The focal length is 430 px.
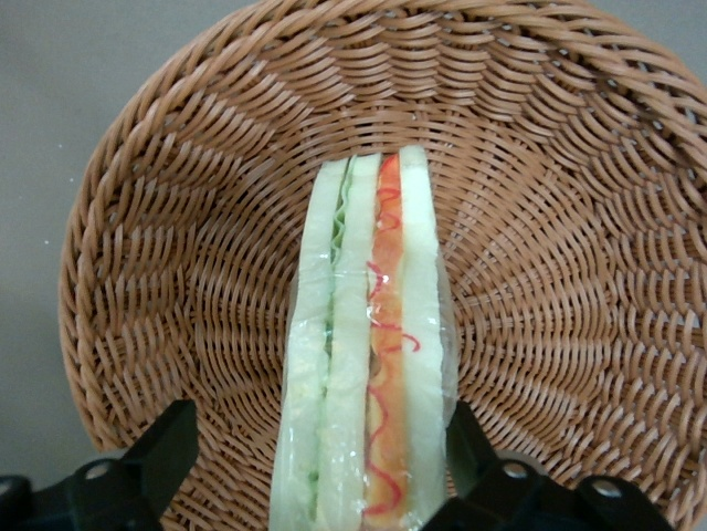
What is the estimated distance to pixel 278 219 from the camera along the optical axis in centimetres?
20.7

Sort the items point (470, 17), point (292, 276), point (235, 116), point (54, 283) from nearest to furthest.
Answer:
point (470, 17)
point (235, 116)
point (292, 276)
point (54, 283)

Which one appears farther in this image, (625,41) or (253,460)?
(253,460)

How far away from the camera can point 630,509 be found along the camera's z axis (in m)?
0.090

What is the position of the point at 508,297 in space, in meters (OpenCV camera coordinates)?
(0.075, 0.013, 0.211)

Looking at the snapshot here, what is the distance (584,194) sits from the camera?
196 millimetres

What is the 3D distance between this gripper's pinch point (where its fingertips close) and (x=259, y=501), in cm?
10.7

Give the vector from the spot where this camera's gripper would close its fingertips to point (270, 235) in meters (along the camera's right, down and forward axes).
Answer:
(-0.030, -0.070, 0.046)

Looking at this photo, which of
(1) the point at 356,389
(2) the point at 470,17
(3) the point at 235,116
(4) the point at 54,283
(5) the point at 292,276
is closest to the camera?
(1) the point at 356,389

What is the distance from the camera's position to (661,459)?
0.190m

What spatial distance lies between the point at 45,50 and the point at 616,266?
29.5 centimetres

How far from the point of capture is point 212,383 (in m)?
0.232

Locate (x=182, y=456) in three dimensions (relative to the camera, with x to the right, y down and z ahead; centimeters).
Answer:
(-5.6, 5.9, 13.7)

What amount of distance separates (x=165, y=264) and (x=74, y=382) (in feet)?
0.212

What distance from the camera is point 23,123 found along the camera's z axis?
0.713 feet

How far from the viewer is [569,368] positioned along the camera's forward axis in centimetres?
21.6

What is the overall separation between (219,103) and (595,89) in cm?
14.2

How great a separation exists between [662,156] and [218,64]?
0.167m

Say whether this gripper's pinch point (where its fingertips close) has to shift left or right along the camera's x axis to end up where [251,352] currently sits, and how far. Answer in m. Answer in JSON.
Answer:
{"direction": "left", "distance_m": 0.043}

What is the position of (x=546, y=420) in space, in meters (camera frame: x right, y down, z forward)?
(0.100, 0.079, 0.224)

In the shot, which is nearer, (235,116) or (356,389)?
(356,389)

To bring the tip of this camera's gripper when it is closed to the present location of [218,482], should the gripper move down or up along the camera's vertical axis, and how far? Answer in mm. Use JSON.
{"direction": "down", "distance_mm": 59}

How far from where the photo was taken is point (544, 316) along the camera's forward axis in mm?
212

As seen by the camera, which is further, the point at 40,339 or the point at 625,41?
the point at 40,339

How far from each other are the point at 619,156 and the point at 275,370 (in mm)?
187

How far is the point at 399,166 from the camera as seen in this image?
17.1cm
